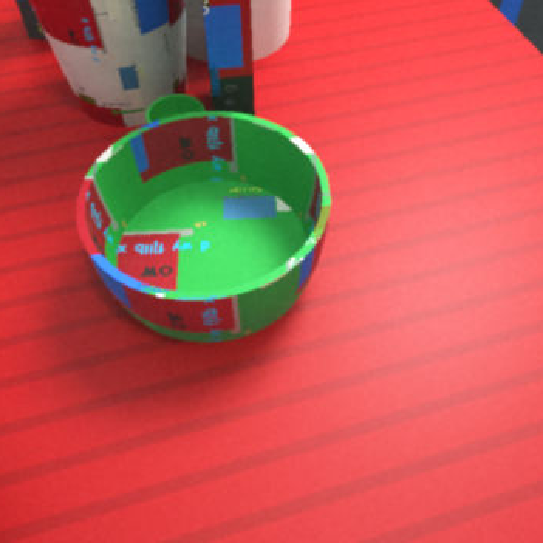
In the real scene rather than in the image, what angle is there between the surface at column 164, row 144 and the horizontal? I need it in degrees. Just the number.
87
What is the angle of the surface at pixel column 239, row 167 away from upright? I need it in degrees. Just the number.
11
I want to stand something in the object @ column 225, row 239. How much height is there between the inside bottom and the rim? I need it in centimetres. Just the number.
4.2
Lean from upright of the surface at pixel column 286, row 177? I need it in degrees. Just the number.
8
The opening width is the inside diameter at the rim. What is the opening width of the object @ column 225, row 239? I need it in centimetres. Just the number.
10.6
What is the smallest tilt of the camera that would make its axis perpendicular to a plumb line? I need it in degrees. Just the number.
55
